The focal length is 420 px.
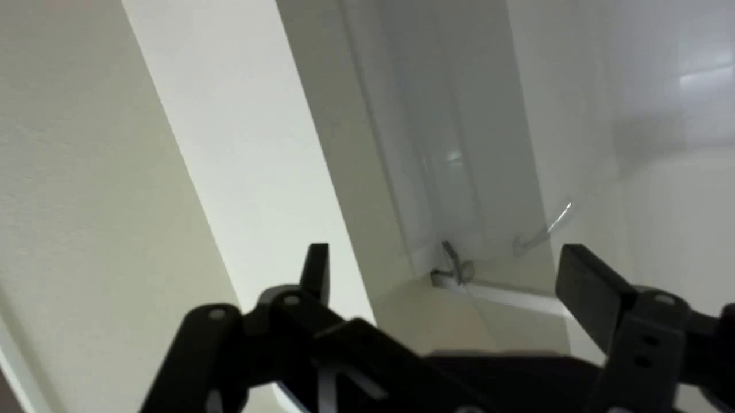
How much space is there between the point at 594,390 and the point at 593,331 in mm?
69

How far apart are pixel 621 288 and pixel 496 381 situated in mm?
62

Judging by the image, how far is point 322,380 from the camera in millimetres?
97

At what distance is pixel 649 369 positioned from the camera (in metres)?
0.083

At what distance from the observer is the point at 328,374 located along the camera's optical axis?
0.312 feet

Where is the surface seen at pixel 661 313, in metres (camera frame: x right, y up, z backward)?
(0.077, -0.028, -0.111)

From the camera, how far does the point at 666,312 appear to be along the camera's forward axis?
0.111 meters

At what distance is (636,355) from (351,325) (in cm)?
6.1

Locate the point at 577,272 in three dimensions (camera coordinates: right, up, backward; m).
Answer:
(0.072, -0.022, -0.147)

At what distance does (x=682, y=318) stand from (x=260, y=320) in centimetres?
11.0

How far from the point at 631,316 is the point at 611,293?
0.027m

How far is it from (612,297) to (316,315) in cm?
8.8

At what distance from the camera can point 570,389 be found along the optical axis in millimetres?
86

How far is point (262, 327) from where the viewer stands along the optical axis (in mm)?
112

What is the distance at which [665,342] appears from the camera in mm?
92

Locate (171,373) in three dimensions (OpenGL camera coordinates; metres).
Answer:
(-0.041, -0.034, -0.087)

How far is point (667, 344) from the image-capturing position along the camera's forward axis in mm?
91

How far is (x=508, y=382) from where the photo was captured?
88 mm
